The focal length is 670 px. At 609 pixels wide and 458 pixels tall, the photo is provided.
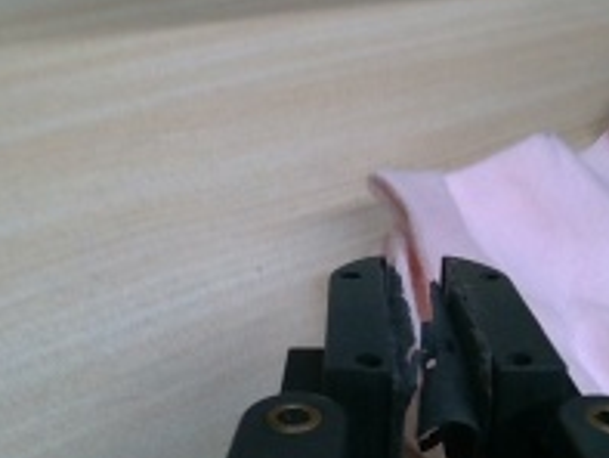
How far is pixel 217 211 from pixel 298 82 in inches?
2.06

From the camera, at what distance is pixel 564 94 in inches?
8.61

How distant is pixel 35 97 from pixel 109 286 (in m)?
0.05

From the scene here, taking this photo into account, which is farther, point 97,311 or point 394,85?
point 394,85

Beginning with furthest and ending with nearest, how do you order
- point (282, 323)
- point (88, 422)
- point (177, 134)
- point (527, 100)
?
1. point (527, 100)
2. point (177, 134)
3. point (282, 323)
4. point (88, 422)

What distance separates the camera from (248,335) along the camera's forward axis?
13.2 centimetres

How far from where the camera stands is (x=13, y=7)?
0.557 ft

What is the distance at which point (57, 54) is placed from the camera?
165 mm

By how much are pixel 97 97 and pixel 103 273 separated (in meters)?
0.05

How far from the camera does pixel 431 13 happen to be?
22.3 centimetres

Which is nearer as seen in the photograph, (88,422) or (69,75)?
(88,422)

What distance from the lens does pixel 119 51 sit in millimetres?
171

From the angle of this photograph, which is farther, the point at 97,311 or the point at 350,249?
the point at 350,249

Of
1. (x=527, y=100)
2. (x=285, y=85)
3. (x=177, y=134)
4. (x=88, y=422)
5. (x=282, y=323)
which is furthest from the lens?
(x=527, y=100)

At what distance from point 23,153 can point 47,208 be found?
0.050 feet

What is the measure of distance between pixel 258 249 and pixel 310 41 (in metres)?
0.08

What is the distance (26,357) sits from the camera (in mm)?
118

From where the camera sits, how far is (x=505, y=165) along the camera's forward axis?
0.559ft

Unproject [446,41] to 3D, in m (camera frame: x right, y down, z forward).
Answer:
(0.046, -0.060, 0.217)

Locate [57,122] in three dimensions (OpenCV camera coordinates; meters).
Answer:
(-0.054, -0.023, 0.152)

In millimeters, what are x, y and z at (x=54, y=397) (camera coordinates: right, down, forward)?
(-43, 29, 115)

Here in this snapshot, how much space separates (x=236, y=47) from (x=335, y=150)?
4.0 centimetres

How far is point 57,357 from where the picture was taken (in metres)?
0.12
